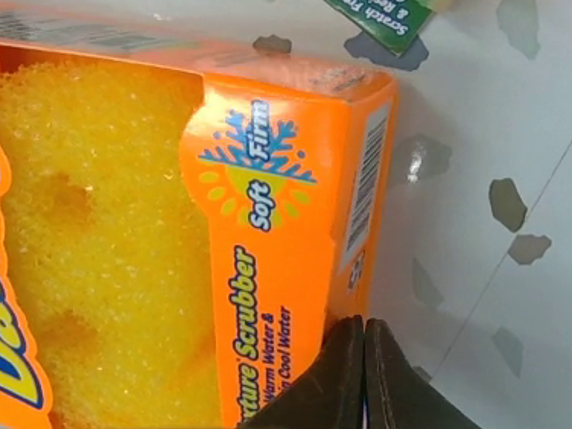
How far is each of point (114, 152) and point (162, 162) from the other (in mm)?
11

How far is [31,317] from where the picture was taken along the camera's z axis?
15.2 cm

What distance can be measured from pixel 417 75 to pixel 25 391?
0.128 m

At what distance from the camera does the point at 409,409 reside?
84 millimetres

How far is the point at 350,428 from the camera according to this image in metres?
0.080

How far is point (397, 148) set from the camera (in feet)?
0.486

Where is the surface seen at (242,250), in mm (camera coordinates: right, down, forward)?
(-8, 7, 121)

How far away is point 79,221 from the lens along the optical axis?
5.35 inches

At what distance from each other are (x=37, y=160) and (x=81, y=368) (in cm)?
5.3

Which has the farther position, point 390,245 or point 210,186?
point 390,245

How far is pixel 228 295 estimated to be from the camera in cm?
12.6

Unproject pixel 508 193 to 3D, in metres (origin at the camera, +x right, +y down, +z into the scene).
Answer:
(0.054, -0.005, 0.141)

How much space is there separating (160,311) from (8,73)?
57 millimetres

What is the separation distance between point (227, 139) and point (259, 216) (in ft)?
0.051

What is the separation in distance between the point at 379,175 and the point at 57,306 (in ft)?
0.268

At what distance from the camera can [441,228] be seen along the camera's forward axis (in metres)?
0.150

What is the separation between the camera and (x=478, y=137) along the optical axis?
0.460 feet

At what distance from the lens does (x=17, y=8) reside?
0.561ft

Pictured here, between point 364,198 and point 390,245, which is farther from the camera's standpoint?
point 390,245

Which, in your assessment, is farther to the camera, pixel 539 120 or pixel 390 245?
pixel 390 245

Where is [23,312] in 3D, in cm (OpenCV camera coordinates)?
(-6.3, 2.4, 15.2)
